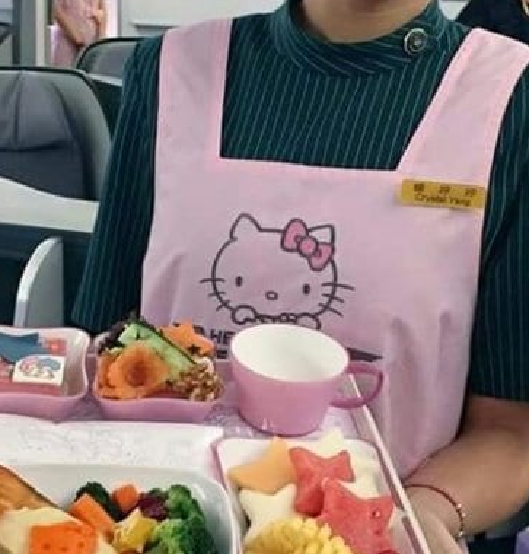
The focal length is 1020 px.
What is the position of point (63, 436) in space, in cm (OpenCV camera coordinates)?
(-15, 12, 75)

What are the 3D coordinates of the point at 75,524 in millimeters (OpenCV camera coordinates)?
(-113, 147, 613)

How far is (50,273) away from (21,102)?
1.30 meters

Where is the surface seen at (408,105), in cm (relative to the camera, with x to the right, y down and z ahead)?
(12, -15, 87)

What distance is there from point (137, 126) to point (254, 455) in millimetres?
361

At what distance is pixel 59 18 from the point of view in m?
6.12

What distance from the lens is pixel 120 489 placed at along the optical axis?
0.67m

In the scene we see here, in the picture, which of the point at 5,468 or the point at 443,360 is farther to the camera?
the point at 443,360

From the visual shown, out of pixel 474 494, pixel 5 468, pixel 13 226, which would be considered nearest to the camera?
pixel 5 468

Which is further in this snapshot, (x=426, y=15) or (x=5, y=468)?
(x=426, y=15)

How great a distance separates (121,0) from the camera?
7214 mm

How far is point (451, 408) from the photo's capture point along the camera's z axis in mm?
891

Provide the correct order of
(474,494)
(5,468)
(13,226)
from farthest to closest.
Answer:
(13,226) → (474,494) → (5,468)

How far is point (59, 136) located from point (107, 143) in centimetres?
13

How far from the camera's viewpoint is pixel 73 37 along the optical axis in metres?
6.25

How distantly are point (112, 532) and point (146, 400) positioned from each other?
0.16 meters

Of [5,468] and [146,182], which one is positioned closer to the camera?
[5,468]

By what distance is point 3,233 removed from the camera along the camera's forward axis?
153 centimetres

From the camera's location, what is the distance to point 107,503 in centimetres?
66

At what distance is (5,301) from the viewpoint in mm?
1624

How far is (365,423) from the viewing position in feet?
2.61

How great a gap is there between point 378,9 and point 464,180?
0.18m

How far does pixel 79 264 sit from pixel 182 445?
81 centimetres
